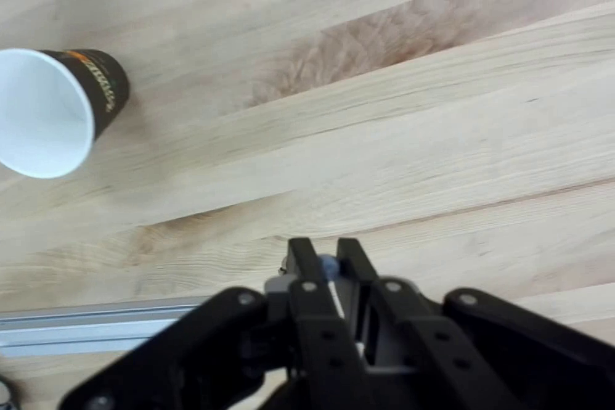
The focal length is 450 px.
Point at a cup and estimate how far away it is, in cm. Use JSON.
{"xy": [45, 96], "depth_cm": 30.5}
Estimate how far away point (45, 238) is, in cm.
48.1
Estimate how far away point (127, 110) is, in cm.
40.5
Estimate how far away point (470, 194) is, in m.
0.403
